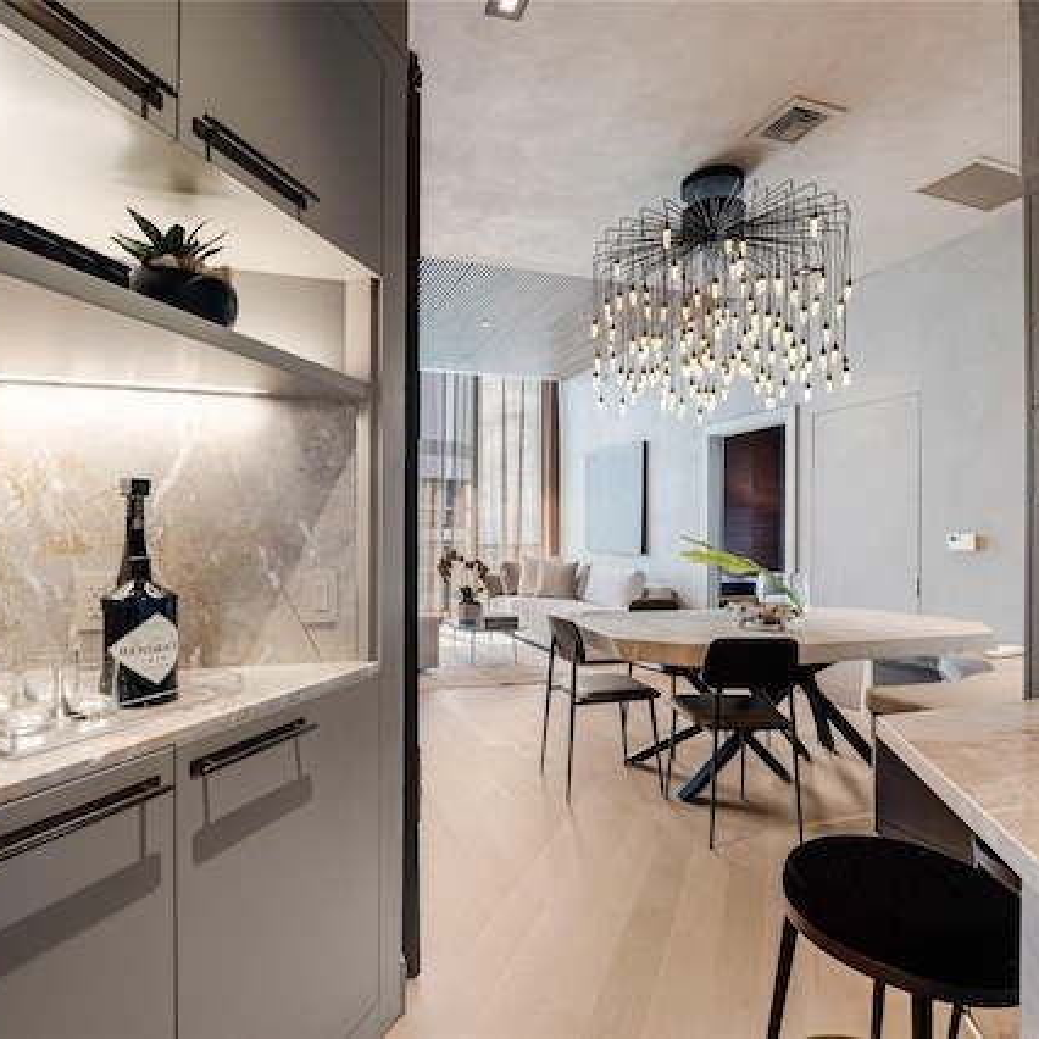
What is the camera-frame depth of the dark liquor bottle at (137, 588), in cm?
121.5
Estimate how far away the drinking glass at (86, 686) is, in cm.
117.3
